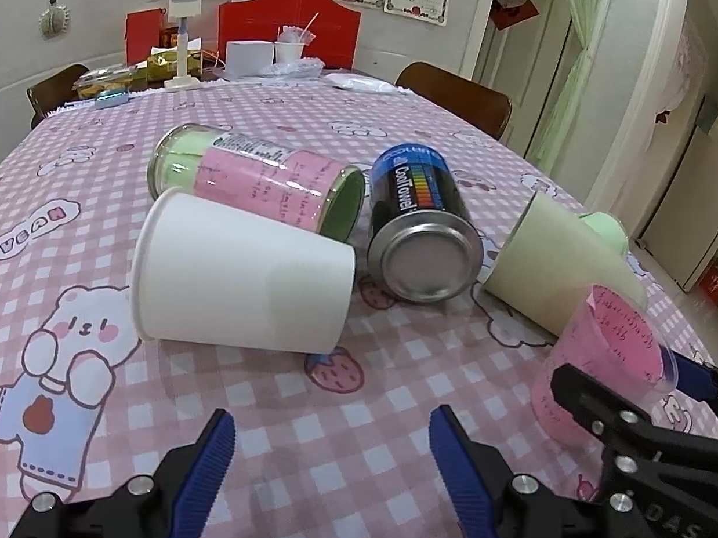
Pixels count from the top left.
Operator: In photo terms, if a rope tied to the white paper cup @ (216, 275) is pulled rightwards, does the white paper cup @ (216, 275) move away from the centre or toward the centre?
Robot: toward the centre
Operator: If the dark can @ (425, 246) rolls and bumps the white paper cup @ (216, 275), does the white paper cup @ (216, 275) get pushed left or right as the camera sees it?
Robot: left
